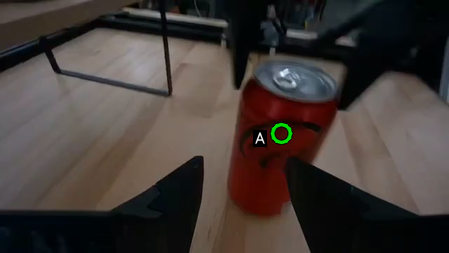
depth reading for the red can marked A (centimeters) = 13.7
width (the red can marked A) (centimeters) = 5.4
